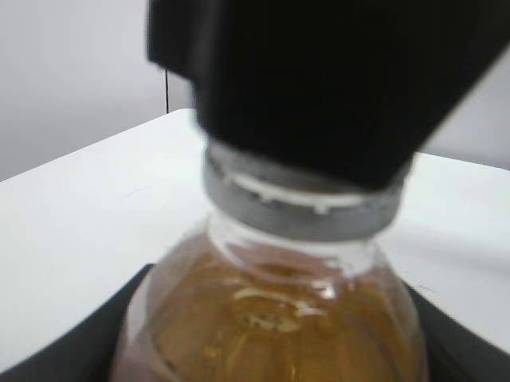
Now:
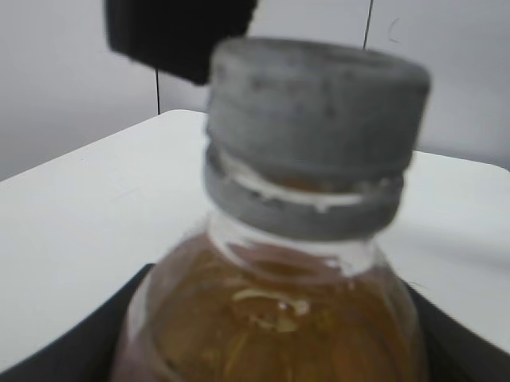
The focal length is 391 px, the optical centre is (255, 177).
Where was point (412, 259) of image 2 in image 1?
[414, 259]
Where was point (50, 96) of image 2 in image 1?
[61, 95]
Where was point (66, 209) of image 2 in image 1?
[77, 206]
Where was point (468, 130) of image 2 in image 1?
[473, 133]
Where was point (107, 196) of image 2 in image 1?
[117, 194]
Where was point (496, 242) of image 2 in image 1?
[497, 244]
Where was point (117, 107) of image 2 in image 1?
[126, 105]
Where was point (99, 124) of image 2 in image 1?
[108, 122]
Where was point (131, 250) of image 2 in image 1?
[140, 246]
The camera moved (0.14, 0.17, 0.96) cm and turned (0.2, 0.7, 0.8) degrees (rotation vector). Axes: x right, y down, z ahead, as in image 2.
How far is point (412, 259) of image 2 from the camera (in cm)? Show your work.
Same point in image 1: (414, 259)
Lens distortion: small
With the camera's turn undone = (414, 259) rotated by (-0.2, -0.7, -0.8) degrees = (410, 258)
Parallax in x = 410 - 412 = -2 px, too small to triangulate
Estimated depth ~ 37.8 cm
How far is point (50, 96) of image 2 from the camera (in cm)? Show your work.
Same point in image 1: (61, 95)
Lens distortion: small
With the camera's turn undone = (61, 95) rotated by (-0.2, -0.7, -0.8) degrees = (54, 99)
Parallax in x = 54 - 50 = 4 px, too small to triangulate
Estimated depth ~ 61.8 cm
